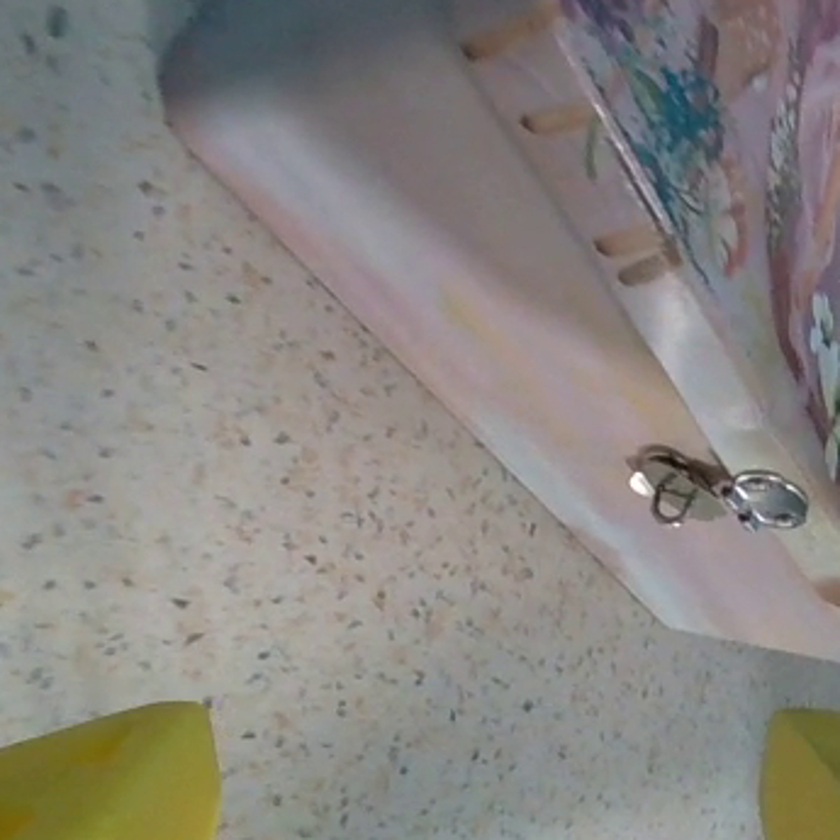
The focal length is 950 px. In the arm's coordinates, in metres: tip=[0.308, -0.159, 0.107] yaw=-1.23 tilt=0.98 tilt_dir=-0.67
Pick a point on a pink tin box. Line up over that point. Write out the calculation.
Pink tin box: pixel (427, 188)
Spot straight below the gripper: (29, 605)
Gap right in the image ≈ 0.040 m
Gap up in the image ≈ 0.069 m
Image right, in the arm's axes = (cos(yaw), sin(yaw)) = (cos(-1.23), sin(-1.23)) = (0.334, -0.942)
Image up, in the arm's axes = (-sin(yaw), cos(yaw)) = (0.942, 0.334)
Move = gap right * image right + gap up * image up = 0.040 * (0.334, -0.942) + 0.069 * (0.942, 0.334) = (0.078, -0.015) m
New position = tip + move = (0.308, -0.159) + (0.078, -0.015) = (0.386, -0.174) m
Distance to move = sqrt(0.078^2 + (-0.015)^2) = 0.079 m
Lined up before moving (within 0.02 m)? 0.079 >= 0.02, so no
